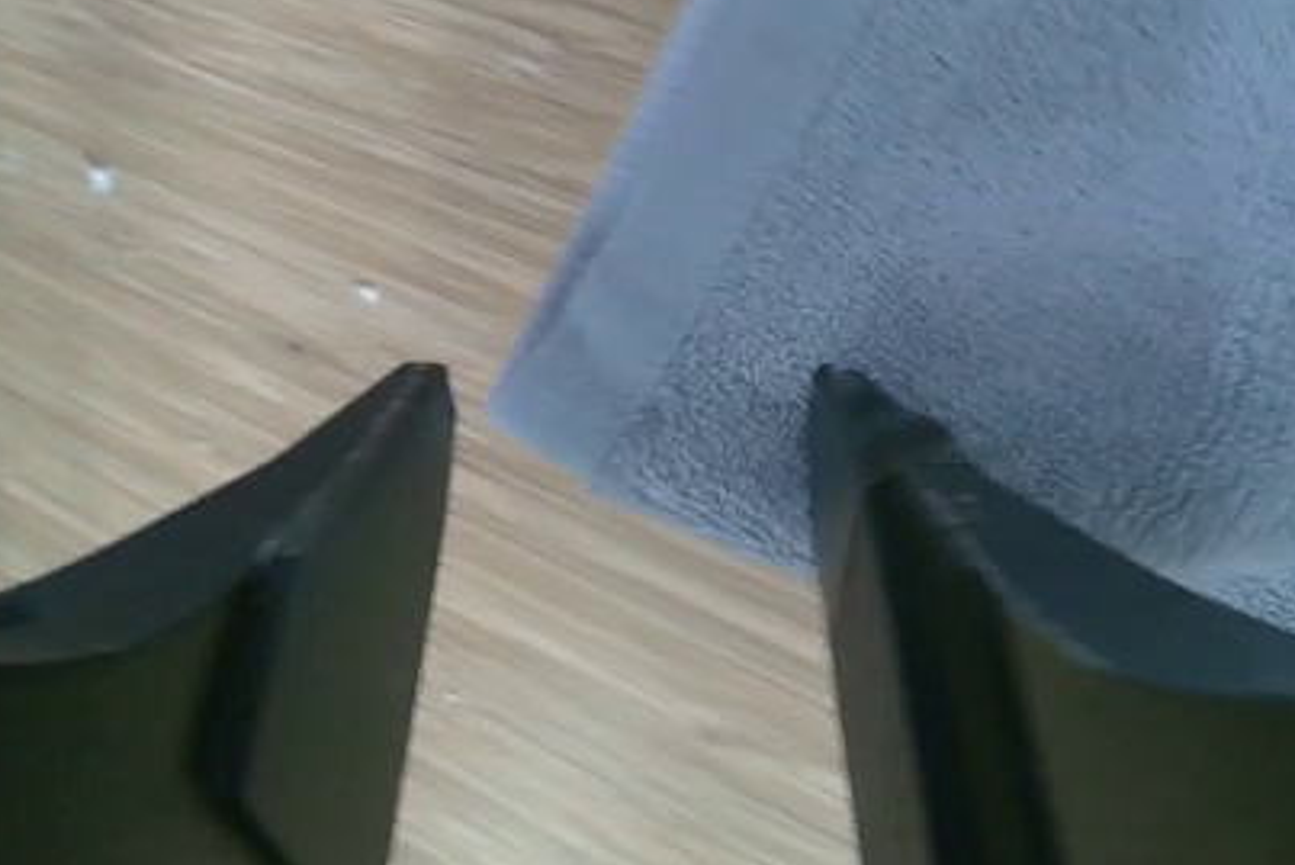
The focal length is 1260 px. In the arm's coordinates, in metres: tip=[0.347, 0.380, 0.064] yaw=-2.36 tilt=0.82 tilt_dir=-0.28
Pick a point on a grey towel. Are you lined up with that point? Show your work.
Grey towel: pixel (1161, 81)
Going straight down, the gripper lands at: (669, 383)
Gap right in the image ≈ 0.055 m
Gap up in the image ≈ 0.038 m
Image right, in the arm's axes = (cos(yaw), sin(yaw)) = (cos(-2.36), sin(-2.36)) = (-0.710, -0.704)
Image up, in the arm's axes = (-sin(yaw), cos(yaw)) = (0.704, -0.710)
Move = gap right * image right + gap up * image up = 0.055 * (-0.710, -0.704) + 0.038 * (0.704, -0.710) = (-0.012, -0.066) m
Target = tip + move = (0.347, 0.380) + (-0.012, -0.066) = (0.335, 0.314) m
Length of the move = sqrt((-0.012)^2 + (-0.066)^2) = 0.067 m
Lined up (within 0.02 m)? 0.067 >= 0.02, so no
